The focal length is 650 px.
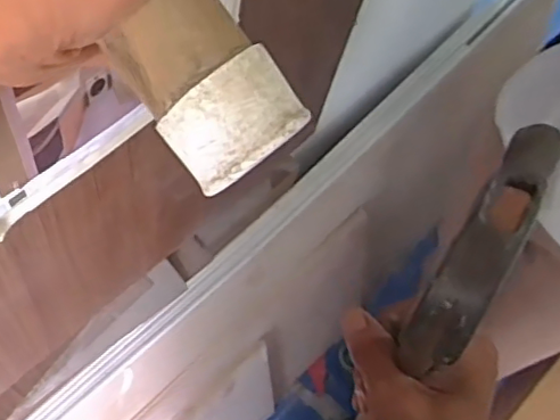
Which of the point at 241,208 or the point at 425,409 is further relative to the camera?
the point at 241,208

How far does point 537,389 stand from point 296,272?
464 mm

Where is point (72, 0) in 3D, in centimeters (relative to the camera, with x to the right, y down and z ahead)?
(-4.6, -4.6, 14.2)

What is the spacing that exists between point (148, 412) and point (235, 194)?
446 millimetres

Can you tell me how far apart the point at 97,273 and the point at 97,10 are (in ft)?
2.306

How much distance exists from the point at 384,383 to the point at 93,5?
32.3 centimetres

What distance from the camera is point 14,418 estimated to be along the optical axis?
0.913m

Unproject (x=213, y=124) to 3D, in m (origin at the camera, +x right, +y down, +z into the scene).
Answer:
(-0.017, -0.020, 0.160)

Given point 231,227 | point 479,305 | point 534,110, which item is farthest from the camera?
point 231,227

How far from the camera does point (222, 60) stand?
16.0 centimetres

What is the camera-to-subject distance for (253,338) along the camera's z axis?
1.351 m

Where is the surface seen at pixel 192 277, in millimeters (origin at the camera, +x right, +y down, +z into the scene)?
(-145, 111, 1064)

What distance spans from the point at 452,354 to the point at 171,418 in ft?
3.428

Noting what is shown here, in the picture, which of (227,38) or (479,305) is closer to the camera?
(227,38)

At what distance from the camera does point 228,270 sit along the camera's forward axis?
1.161 metres

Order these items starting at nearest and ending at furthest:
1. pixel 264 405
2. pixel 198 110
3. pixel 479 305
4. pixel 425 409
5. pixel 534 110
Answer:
1. pixel 198 110
2. pixel 479 305
3. pixel 425 409
4. pixel 534 110
5. pixel 264 405

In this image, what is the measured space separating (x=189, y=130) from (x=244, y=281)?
42.31 inches

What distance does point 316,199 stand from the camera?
1338 millimetres

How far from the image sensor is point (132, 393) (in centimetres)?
110.2

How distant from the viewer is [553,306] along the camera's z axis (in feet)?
3.429

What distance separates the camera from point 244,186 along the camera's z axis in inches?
44.19

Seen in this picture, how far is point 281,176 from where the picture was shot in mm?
1182

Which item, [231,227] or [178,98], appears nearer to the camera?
[178,98]
